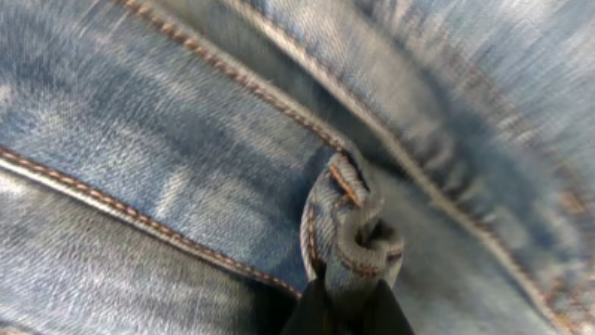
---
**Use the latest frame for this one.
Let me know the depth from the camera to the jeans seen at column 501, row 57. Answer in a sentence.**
It's 0.122m away.

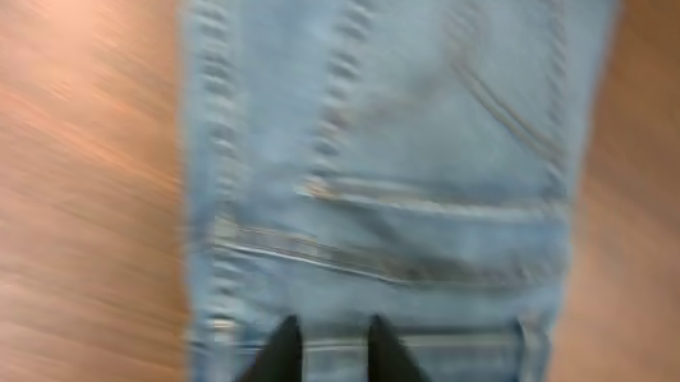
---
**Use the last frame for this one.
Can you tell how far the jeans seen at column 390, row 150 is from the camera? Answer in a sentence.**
The depth is 0.256m.

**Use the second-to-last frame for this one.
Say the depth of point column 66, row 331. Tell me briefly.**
About 0.143m.

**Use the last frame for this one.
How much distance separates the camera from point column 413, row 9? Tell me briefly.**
0.243m from the camera.

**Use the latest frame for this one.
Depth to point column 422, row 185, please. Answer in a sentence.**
I'd estimate 0.266m.

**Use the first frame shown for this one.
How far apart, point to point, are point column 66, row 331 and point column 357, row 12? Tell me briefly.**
Looks like 0.117m.

